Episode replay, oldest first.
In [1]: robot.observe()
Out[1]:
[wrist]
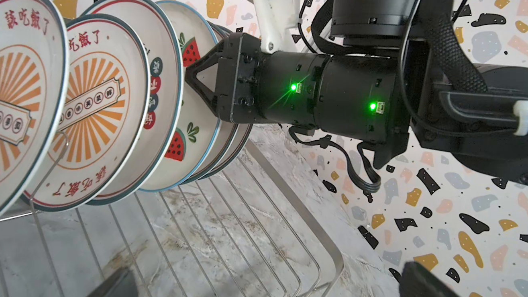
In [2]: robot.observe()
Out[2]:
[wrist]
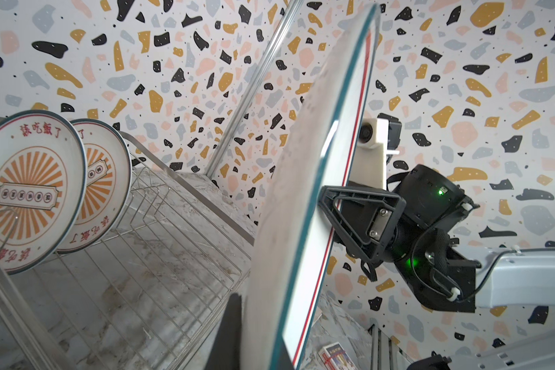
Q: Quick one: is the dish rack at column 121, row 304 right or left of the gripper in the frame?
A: left
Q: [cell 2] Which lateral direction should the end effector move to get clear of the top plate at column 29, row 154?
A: right
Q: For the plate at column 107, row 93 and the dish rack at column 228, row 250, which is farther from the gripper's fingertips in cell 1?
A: the dish rack
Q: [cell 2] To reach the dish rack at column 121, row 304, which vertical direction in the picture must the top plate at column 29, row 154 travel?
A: down
